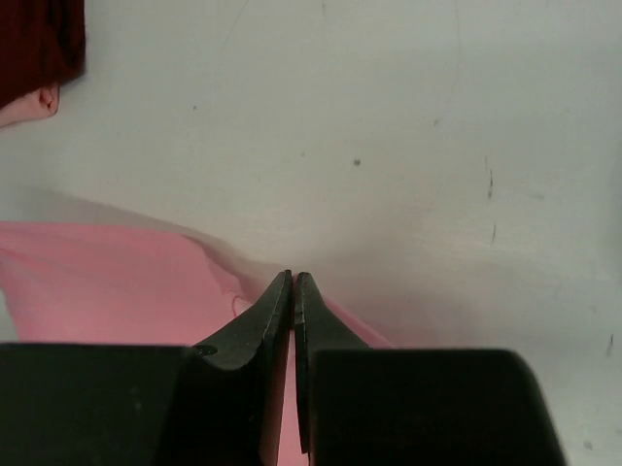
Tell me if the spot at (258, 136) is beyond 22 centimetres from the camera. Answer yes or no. Yes.
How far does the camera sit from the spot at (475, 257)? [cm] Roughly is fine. Approximately 29 centimetres.
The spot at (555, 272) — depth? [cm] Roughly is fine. Approximately 27 centimetres.
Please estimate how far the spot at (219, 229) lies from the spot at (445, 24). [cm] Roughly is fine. Approximately 28 centimetres.
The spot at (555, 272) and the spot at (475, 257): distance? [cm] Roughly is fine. Approximately 5 centimetres.
